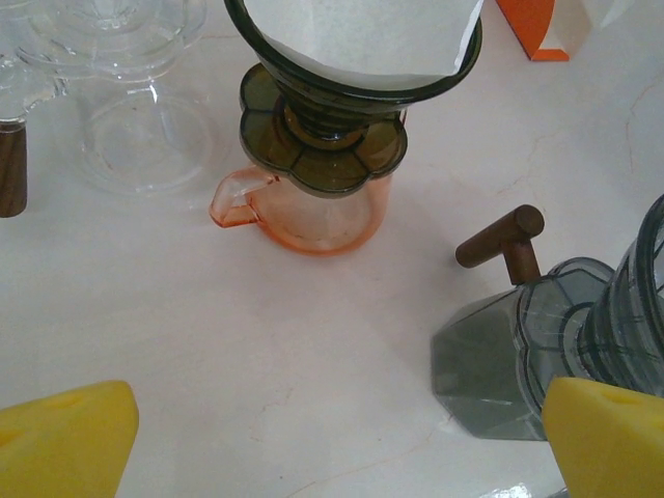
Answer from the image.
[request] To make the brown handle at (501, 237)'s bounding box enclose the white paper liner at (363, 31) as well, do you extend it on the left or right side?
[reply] left
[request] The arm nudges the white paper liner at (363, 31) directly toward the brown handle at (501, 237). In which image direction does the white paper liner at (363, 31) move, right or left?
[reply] right
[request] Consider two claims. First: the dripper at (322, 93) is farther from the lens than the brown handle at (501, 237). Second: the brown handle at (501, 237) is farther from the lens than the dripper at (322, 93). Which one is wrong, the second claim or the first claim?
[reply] the first claim
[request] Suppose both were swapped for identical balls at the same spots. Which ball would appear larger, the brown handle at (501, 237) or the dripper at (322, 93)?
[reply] the dripper
